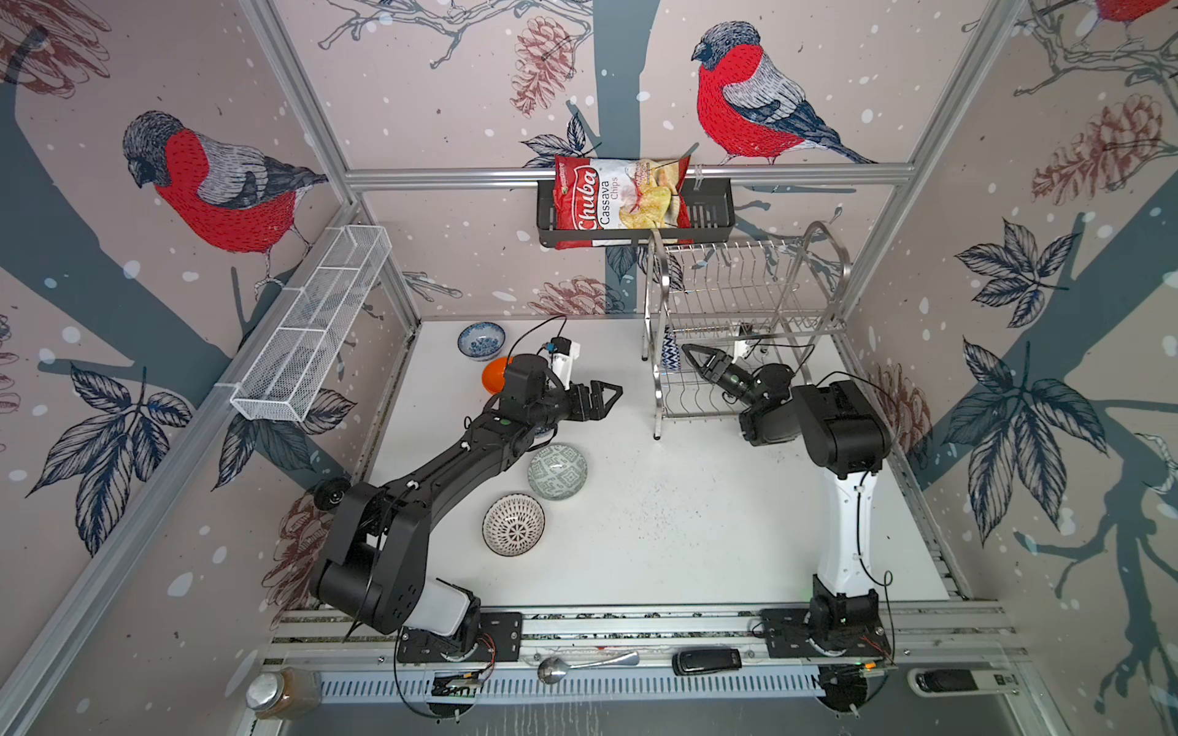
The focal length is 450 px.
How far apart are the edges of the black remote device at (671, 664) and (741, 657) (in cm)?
11.2
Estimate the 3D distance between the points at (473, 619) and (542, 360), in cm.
39.6
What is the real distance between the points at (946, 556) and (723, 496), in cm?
44.0
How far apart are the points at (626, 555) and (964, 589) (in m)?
0.64
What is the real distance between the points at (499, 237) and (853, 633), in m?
1.06
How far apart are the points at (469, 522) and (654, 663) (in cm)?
41.7
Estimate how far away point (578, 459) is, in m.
0.92
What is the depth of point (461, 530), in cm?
83.3
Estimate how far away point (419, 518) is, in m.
0.44
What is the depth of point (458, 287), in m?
1.23
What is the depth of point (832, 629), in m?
0.66
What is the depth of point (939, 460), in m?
0.91
